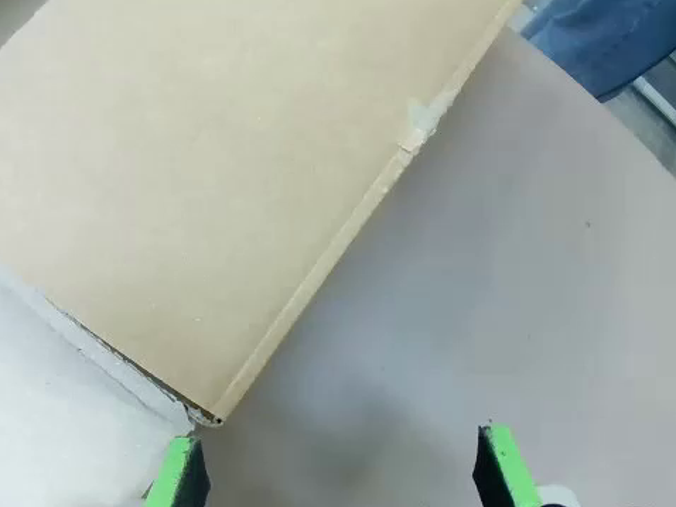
**How far is point x=167, y=324 away from point x=549, y=287?
(A) 77.1 centimetres
(B) 42.0 centimetres
(C) 22.9 centimetres
(D) 141.7 centimetres**
(C) 22.9 centimetres

**distance from camera to point x=549, y=287?
(A) 19.8 centimetres
(B) 28.6 centimetres
(C) 41.5 centimetres
(D) 60.1 centimetres**
(B) 28.6 centimetres

**Where along the depth axis is point x=519, y=331, counting from the camera?
(A) 186.9 centimetres
(B) 52.3 centimetres
(C) 27.7 centimetres
(D) 98.9 centimetres**
(C) 27.7 centimetres

**Point x=79, y=119 is how far from the camera?
(A) 13.1 centimetres
(B) 51.1 centimetres
(C) 25.9 centimetres**
(A) 13.1 centimetres

**Distance to point x=325, y=452 exceeds distance to point x=167, y=324 by how much?
(A) 6.6 centimetres
(B) 17.3 centimetres
(C) 10.7 centimetres**
(C) 10.7 centimetres

